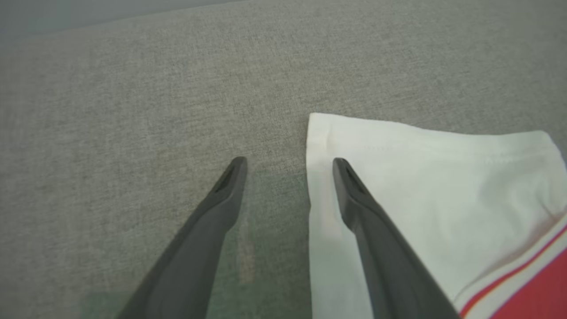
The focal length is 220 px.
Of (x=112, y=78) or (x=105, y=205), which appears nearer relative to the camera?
(x=105, y=205)

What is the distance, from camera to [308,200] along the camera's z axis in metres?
0.105

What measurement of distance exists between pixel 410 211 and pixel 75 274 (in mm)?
155

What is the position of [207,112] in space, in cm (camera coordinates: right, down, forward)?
(-4.0, -2.2, 11.5)

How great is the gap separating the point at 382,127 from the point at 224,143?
0.284 ft

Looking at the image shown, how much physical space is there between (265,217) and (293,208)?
0.046ft

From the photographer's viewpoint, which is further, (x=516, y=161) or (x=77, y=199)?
(x=516, y=161)

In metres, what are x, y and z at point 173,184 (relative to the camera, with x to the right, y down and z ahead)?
(-0.052, 0.015, 0.102)

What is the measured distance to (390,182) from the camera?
4.36 inches

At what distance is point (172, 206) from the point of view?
99 millimetres

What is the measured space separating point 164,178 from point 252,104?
5.8cm

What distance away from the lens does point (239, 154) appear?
0.109 meters

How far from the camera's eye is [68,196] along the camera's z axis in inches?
3.78

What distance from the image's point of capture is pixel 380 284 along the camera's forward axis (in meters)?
0.060

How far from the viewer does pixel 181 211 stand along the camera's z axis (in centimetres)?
9.8

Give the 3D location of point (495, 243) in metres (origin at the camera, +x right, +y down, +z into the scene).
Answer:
(0.109, 0.047, 0.106)

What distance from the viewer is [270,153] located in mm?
111

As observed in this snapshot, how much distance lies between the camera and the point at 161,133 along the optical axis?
0.358ft

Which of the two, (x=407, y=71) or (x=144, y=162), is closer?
(x=144, y=162)

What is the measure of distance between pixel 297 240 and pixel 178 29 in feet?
0.477

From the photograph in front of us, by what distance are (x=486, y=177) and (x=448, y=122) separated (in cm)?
3.7
